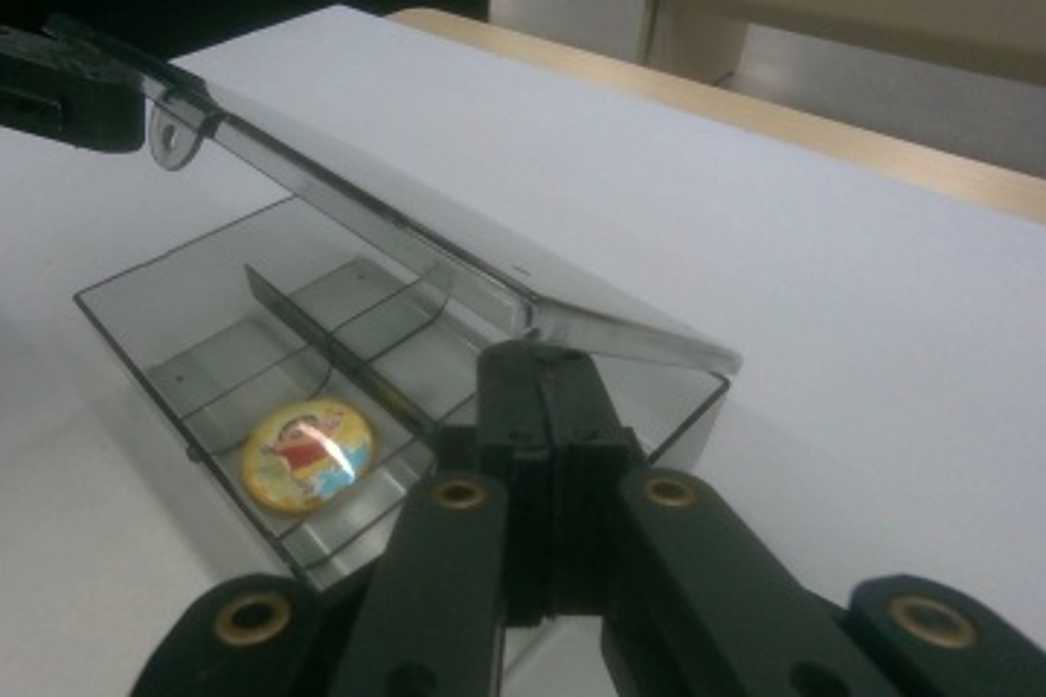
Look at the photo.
Q1. The round badge: how wide (millimetres)?
A1. 44 millimeters

